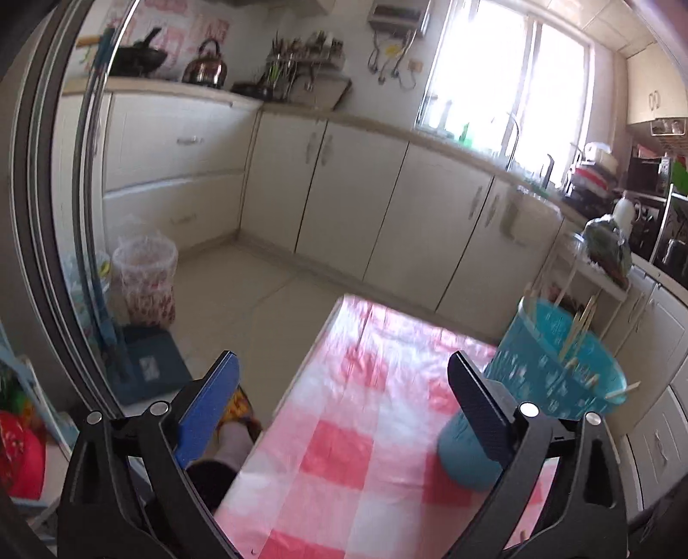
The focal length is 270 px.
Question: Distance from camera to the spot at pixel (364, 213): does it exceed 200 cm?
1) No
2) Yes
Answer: 1) No

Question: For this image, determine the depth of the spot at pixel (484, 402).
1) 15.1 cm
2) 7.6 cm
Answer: 2) 7.6 cm

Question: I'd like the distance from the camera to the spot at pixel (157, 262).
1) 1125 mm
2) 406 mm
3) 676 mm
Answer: 3) 676 mm

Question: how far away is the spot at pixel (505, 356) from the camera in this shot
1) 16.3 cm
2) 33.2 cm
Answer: 1) 16.3 cm

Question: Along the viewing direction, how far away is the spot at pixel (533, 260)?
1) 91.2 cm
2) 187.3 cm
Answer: 1) 91.2 cm

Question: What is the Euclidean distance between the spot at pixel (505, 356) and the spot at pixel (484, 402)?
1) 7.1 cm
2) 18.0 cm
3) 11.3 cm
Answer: 3) 11.3 cm

